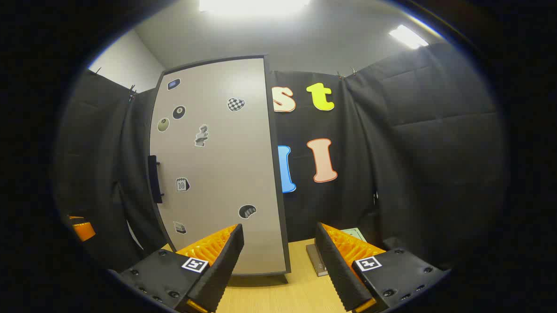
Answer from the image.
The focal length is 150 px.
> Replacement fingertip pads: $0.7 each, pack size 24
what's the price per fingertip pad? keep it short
$0.7 each
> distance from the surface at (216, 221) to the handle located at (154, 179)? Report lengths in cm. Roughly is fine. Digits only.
22
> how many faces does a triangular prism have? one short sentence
A triangular prism has five faces.
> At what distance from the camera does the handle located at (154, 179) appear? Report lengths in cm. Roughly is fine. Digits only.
29
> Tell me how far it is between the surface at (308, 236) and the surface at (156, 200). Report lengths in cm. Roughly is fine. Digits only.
103
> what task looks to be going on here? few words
Unclear, gripper facing a cabinet door
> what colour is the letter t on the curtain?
The letter t is yellow.
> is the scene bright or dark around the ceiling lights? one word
Bright
